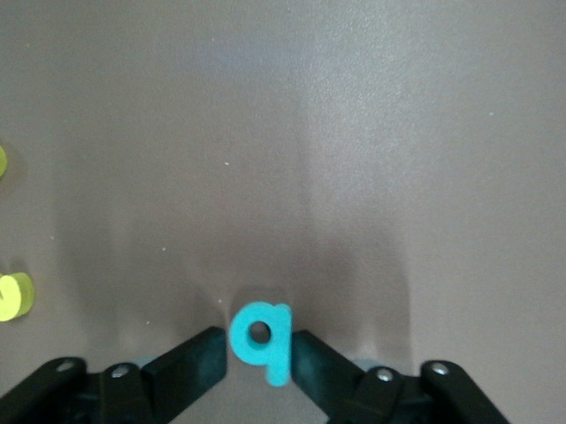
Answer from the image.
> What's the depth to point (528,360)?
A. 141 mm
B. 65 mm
A
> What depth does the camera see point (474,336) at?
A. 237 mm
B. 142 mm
B
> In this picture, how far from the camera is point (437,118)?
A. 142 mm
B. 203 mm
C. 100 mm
A
